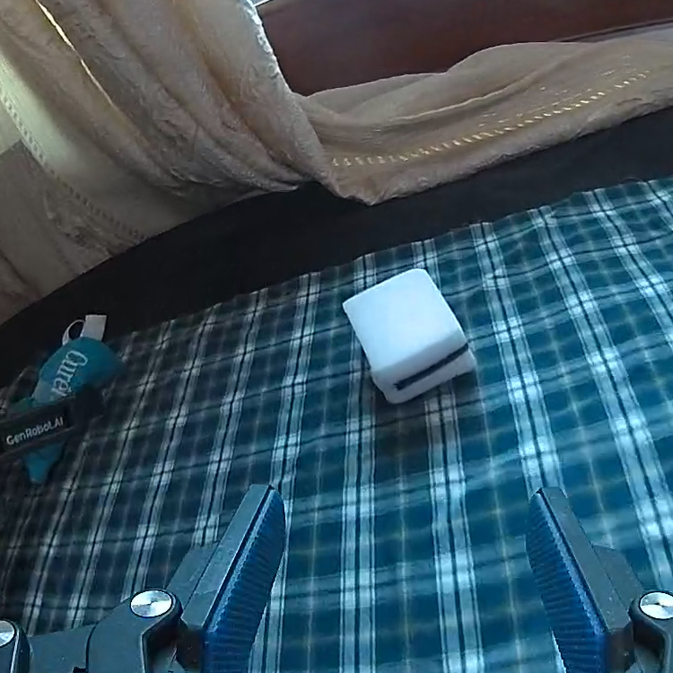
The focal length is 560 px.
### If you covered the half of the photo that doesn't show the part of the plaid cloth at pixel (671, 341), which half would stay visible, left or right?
Right.

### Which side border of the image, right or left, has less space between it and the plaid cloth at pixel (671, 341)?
Right.

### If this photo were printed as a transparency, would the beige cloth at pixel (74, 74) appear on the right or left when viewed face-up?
Left.

